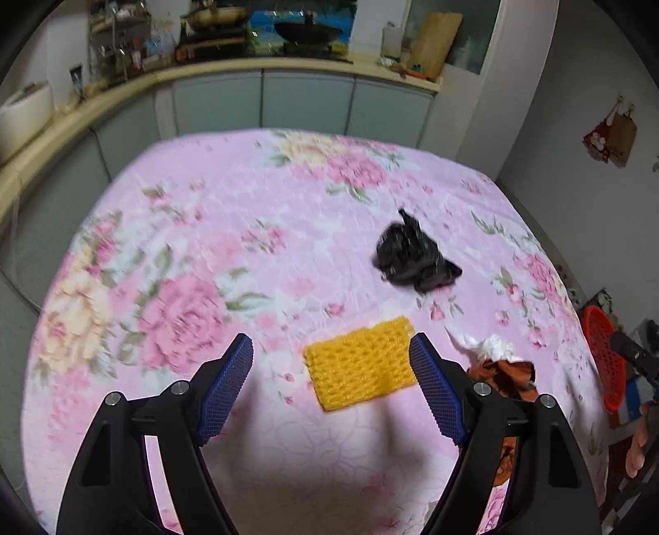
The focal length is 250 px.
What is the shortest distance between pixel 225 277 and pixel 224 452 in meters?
0.133

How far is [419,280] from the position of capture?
8.31 inches

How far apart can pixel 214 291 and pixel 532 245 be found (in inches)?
16.56

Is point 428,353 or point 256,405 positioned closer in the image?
point 428,353

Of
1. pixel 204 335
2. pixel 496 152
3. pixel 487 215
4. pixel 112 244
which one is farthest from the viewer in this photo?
pixel 496 152

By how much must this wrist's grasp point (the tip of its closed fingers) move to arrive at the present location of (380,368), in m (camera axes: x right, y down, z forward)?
(0.033, 0.025, 0.019)

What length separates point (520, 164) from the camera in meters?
1.655

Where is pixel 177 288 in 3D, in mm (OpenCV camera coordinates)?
(-122, 12, 179)

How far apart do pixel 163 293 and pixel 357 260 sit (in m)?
0.170

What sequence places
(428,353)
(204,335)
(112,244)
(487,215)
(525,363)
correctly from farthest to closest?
(487,215) > (112,244) > (204,335) > (525,363) > (428,353)

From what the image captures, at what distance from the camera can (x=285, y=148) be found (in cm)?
32.2

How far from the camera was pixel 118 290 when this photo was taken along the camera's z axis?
0.543 feet

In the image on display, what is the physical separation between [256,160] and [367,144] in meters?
0.183

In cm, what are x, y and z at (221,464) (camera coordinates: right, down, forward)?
(-6.5, 11.6, 11.2)

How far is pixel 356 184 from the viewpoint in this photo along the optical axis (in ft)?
0.976

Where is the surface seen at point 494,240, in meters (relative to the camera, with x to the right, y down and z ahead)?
(0.218, -0.044, 0.281)

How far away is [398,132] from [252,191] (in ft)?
3.384

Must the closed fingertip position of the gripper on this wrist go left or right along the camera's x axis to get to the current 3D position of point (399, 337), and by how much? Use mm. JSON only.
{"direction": "right", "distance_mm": 49}

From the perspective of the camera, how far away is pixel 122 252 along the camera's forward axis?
187 millimetres

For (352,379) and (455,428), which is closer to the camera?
(455,428)

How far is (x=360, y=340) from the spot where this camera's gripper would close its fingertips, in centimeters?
3.8

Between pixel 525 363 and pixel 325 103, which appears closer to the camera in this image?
pixel 525 363

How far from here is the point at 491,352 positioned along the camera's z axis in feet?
0.518

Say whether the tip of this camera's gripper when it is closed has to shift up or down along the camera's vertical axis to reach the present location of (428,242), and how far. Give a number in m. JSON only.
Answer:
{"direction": "up", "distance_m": 0.060}

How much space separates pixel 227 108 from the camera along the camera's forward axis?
2.574 feet

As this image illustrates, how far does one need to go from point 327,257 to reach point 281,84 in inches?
35.63

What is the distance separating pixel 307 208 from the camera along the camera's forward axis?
0.850 feet
